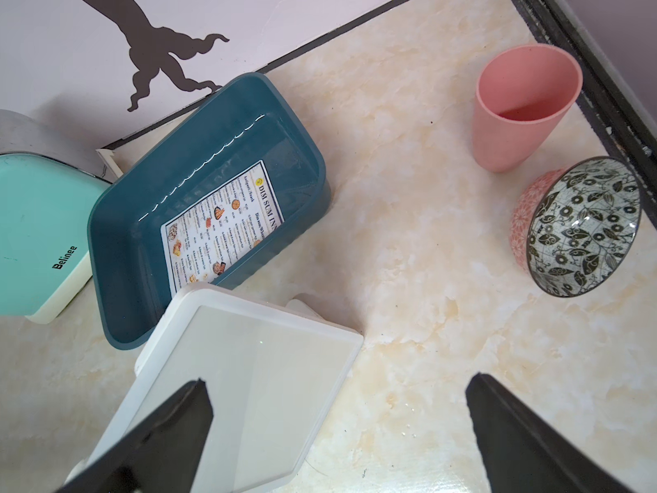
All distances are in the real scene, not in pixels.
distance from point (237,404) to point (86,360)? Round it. About 16 in
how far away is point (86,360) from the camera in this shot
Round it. About 18 in
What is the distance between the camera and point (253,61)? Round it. About 20 in
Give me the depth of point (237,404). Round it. About 9 in
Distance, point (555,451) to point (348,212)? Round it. About 13 in
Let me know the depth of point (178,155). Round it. About 18 in
